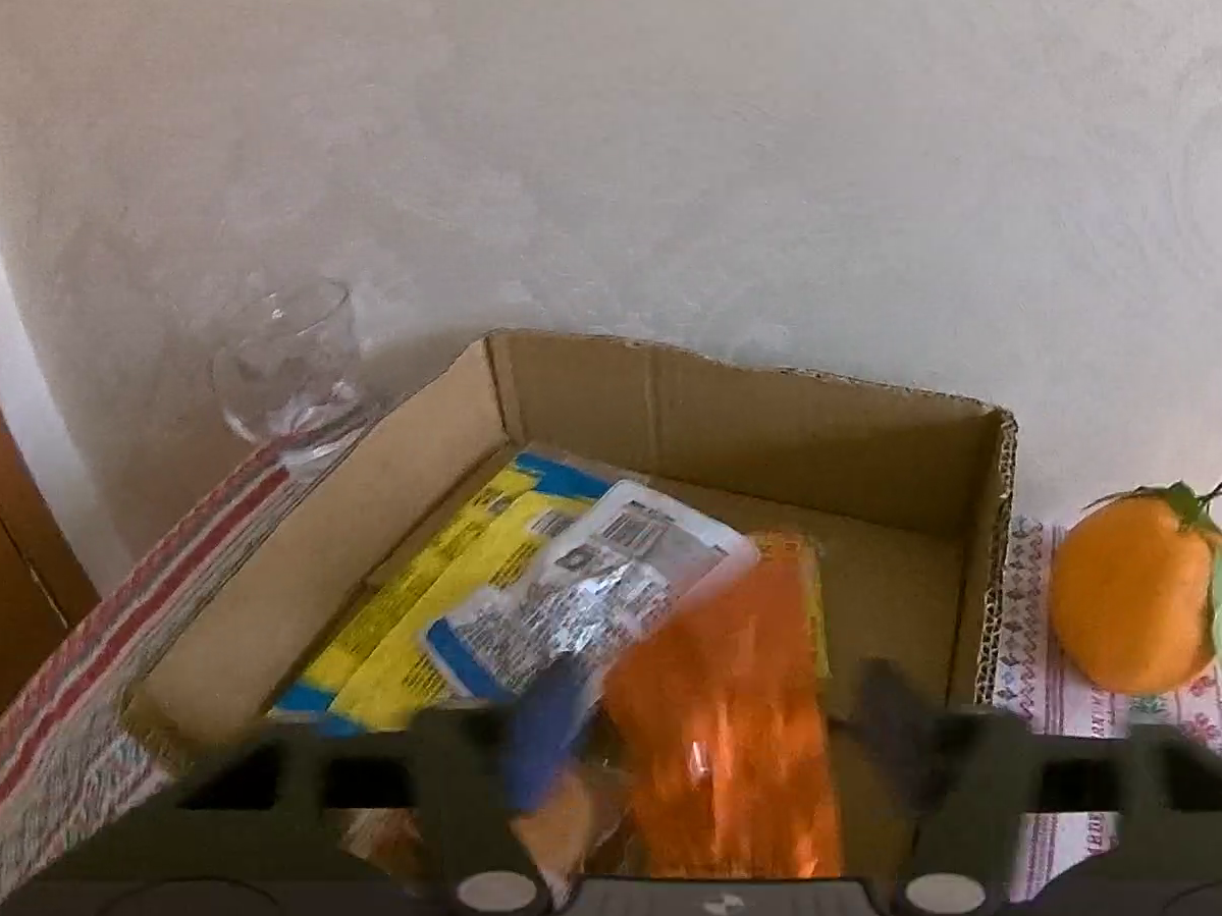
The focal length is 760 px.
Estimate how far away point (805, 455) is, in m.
0.34
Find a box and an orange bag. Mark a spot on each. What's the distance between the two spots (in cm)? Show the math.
Box: pixel (899, 480), depth: about 33.0 cm
Orange bag: pixel (711, 705), depth: about 23.2 cm
Gap across the image: about 10.9 cm
Depth gap = 33.0 - 23.2 = 9.8 cm
Total distance = sqrt(gap across the image^2 + depth gap^2) = sqrt(10.9^2 + 9.8^2) = 14.7 cm
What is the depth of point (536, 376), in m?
0.36
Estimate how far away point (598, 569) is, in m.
0.28
